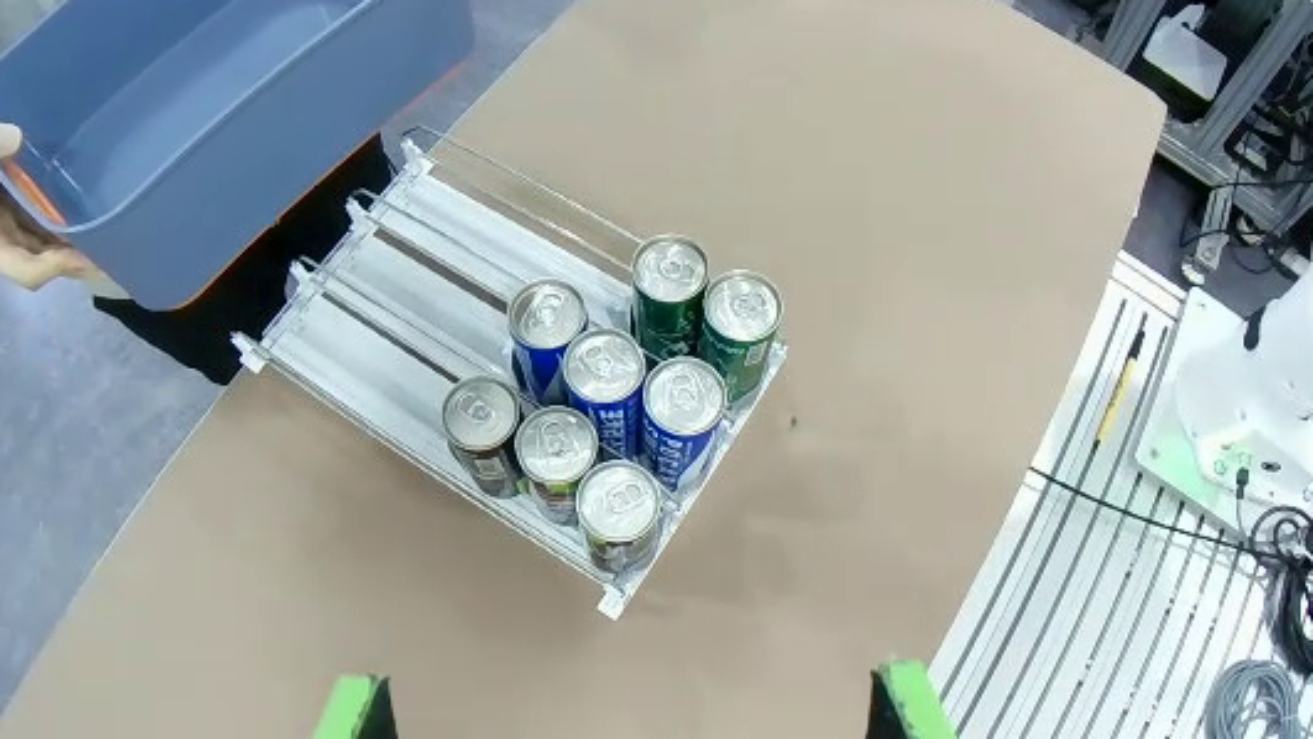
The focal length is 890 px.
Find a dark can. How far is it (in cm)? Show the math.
Pixel: (607, 364)
Endpoints: (567, 394), (639, 394)
Span in the image = 639 - 567 = 72 px
Real span ~ 4.4 cm
Depth = focal length * real span / span in the image = 890 * 4.4 / 72 = 54.4 cm
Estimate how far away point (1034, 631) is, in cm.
76.3
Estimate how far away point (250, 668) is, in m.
0.618
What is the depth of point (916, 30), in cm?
84.4
